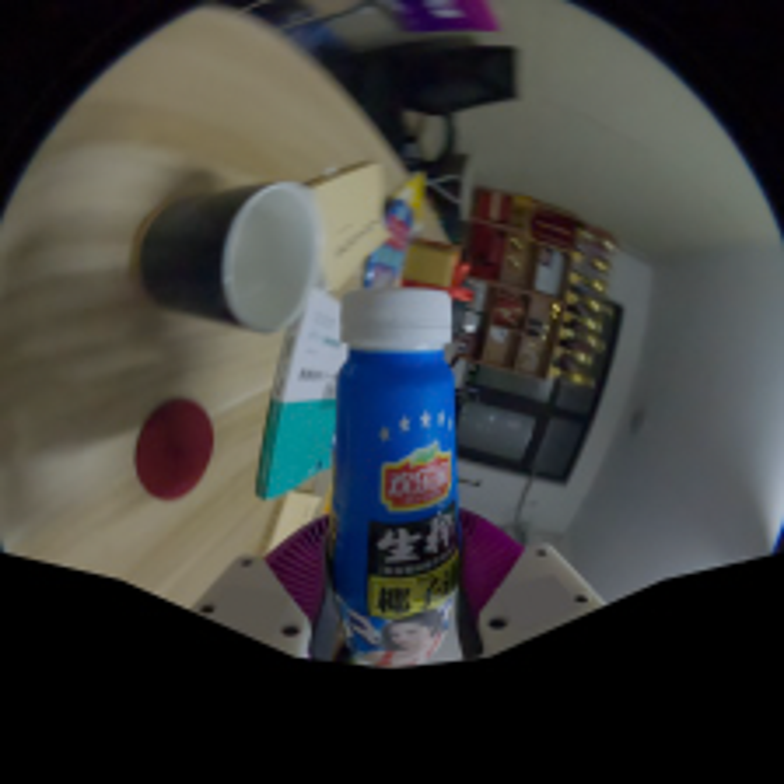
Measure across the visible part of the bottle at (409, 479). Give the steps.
True span ≈ 4.4 cm
Edge pixels: (337, 476), (456, 481)
Span in pixels = √((456 - 337)² + (481 - 476)²) = 119 px
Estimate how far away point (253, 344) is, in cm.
28.0
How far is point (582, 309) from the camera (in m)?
2.665
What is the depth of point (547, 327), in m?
2.831
